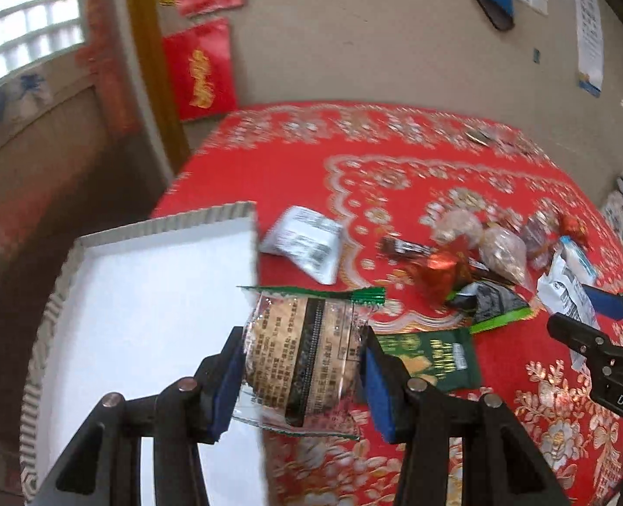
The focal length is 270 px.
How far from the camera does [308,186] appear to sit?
322 mm

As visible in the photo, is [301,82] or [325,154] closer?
[325,154]

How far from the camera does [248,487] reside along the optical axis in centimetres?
11.6

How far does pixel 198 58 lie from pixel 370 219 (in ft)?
1.93

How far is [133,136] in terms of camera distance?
48.4 cm

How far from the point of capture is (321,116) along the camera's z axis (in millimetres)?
501

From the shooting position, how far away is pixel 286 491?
0.382 feet

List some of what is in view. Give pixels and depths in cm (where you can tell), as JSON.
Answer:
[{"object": "clear-wrapped biscuit packet", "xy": [305, 356]}, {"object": "silver sachet", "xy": [305, 243], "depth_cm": 23.2}, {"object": "striped tray", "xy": [148, 295], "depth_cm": 21.5}, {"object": "red foil packet", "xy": [444, 269], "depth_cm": 18.6}, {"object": "dark green packet", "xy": [431, 360], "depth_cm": 16.4}, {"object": "desk", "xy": [392, 173], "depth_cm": 34.4}]

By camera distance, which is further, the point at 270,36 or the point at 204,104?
the point at 204,104

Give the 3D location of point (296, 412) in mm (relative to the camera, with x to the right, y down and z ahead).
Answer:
(-5, 59, 87)

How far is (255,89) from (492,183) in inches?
22.16

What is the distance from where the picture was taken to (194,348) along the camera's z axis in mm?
182

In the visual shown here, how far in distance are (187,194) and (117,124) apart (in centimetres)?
34.1

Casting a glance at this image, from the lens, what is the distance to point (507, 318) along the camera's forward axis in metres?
0.16

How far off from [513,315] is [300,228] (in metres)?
0.20

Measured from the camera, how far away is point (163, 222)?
23.6cm

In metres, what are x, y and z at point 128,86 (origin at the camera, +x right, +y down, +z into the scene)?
(-0.414, -0.393, 0.417)

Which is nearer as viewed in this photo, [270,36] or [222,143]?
[222,143]
